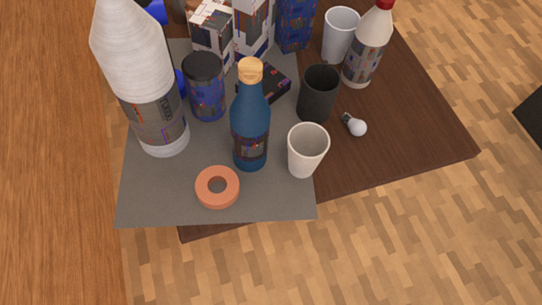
Pick the nearer of the can located at <204, 85> and the surface at <421, 256>.
Answer: can located at <204, 85>
Pick the nearer of the mug located at <315, 100> and the surface at <244, 130>.
Answer: surface at <244, 130>
Pick the nearer of the surface at <428, 16> and the cup located at <307, 146>.
Answer: cup located at <307, 146>
